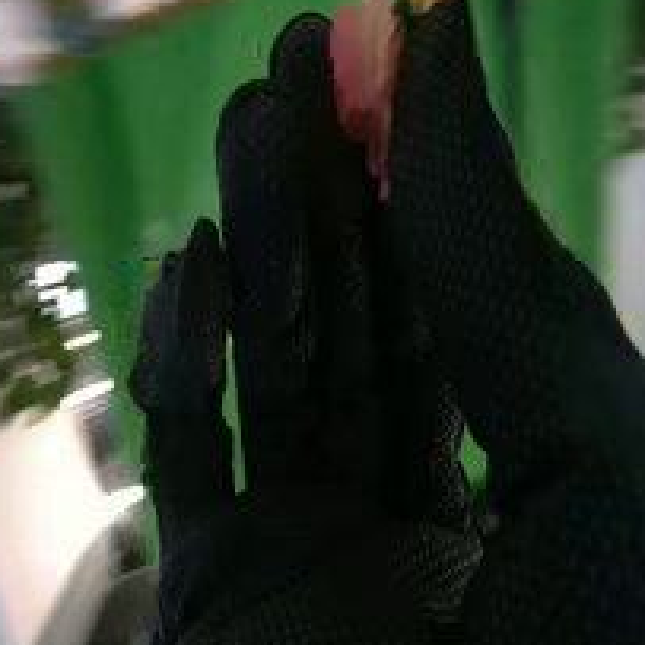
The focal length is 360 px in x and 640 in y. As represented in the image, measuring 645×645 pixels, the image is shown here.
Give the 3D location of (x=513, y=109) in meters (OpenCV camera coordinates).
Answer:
(0.660, -0.416, 1.242)

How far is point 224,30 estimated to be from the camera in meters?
1.129

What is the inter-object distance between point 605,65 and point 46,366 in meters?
3.159

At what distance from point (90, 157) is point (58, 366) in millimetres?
1735

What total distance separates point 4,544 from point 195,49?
247.1 cm

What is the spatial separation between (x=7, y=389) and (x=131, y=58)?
2049 millimetres

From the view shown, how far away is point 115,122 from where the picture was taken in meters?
1.148

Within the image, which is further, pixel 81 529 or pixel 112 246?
pixel 81 529

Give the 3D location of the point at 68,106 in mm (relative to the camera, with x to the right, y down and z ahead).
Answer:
(-803, -384, 1096)

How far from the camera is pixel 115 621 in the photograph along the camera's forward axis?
9.720 ft

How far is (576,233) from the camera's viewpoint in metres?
1.308

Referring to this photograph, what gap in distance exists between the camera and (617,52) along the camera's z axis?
1200mm

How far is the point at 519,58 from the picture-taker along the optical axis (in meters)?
1.213

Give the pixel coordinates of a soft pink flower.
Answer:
(363, 71)

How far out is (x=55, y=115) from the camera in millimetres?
1085

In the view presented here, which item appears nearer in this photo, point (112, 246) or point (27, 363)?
point (112, 246)

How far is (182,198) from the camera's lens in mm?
1223

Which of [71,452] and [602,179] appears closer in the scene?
[602,179]
